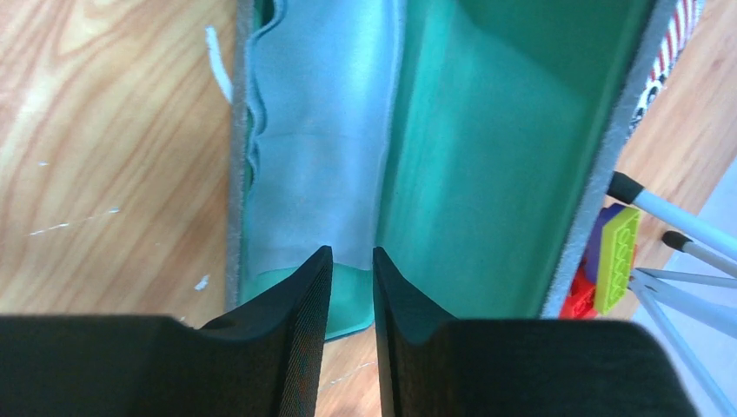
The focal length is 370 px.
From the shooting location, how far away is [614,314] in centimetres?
46.2

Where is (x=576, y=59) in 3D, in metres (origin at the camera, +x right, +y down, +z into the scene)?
(0.056, -0.039, 0.098)

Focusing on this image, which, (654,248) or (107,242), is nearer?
(107,242)

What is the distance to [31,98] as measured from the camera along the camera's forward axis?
94 mm

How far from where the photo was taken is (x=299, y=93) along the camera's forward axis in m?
0.13

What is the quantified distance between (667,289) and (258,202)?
0.38 meters

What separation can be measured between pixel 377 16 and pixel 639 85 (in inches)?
3.18

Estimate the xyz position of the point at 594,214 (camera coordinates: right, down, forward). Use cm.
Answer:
(6.5, 0.2, 10.5)

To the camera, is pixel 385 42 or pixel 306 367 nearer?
pixel 306 367

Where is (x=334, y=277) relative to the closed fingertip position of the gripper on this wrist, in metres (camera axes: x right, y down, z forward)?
(-0.007, 0.011, 0.011)

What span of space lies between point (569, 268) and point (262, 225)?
10.4 cm

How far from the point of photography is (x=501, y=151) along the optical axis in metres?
0.12

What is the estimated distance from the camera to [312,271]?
0.11 m

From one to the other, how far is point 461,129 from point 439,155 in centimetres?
1.3

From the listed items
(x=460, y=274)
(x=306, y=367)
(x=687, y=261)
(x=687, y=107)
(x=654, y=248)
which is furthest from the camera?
(x=687, y=261)

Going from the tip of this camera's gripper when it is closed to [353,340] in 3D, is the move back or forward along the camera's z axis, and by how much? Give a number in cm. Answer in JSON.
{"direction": "forward", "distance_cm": 5.0}

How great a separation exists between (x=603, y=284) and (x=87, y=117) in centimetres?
35.0

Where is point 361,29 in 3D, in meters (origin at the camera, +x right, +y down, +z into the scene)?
(-0.001, -0.060, 0.127)

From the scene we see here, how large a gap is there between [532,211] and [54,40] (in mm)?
136

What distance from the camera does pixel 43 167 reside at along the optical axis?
10.0 cm

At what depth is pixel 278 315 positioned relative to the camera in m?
0.08

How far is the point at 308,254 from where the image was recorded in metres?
0.15

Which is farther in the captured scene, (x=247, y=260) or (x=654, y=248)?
(x=654, y=248)

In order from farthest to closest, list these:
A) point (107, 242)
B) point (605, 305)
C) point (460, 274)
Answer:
point (605, 305), point (460, 274), point (107, 242)

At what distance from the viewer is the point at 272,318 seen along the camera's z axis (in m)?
0.08

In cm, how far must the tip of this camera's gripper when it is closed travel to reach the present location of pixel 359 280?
2.0

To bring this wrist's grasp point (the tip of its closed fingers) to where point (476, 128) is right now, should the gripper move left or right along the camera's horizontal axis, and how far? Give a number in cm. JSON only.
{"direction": "right", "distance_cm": 4.4}
